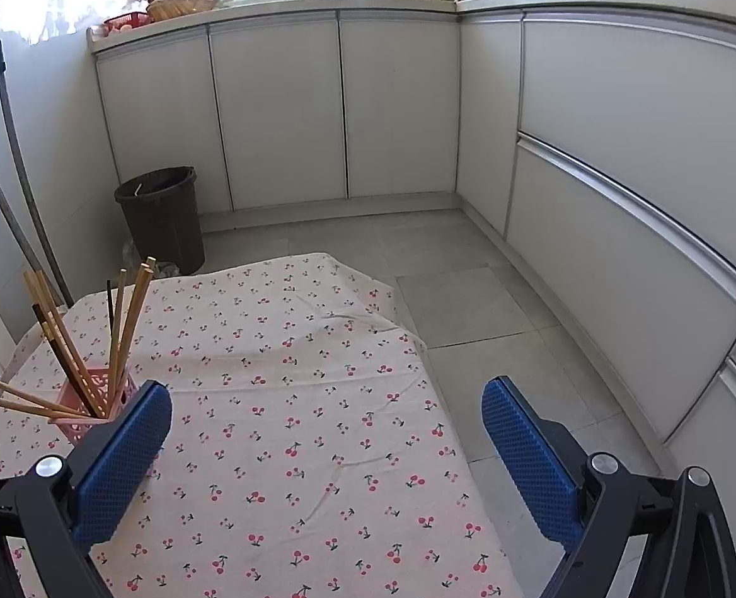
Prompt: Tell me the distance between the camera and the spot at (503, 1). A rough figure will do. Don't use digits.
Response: Seven hundred eighteen millimetres

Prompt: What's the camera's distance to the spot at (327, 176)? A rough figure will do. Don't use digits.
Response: One thousand two hundred fifty-three millimetres

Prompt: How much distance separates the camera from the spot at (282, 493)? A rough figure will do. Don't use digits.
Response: Three hundred twenty-five millimetres

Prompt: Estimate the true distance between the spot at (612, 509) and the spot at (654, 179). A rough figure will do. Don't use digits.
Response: Six hundred fifty-three millimetres

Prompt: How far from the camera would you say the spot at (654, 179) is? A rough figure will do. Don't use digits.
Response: Four hundred ninety millimetres

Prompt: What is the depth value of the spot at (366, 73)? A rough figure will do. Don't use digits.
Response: One thousand sixty-three millimetres

